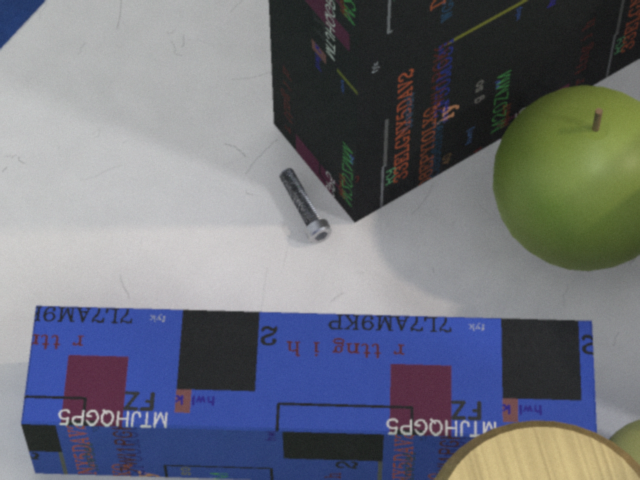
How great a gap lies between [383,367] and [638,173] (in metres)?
0.109

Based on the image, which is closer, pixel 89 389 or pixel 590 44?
pixel 89 389

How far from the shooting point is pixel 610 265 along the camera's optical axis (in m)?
0.688

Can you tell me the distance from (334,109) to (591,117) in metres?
0.087

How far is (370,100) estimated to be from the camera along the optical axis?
2.177ft

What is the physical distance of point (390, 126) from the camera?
2.247ft

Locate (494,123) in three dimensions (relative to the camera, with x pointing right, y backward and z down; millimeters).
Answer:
(64, -729, -43)

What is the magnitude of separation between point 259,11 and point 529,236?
15.9 centimetres

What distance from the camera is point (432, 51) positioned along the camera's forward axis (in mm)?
664

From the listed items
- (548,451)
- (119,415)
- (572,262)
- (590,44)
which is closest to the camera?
(548,451)

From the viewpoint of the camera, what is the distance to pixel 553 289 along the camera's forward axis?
0.708 m

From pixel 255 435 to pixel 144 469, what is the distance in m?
0.047

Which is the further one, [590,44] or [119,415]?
[590,44]

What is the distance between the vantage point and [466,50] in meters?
0.677

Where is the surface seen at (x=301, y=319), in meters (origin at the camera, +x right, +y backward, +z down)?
(-0.006, -0.657, 0.026)

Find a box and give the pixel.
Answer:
[289,390]

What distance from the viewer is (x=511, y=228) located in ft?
2.264

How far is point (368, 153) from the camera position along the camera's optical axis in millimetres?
690
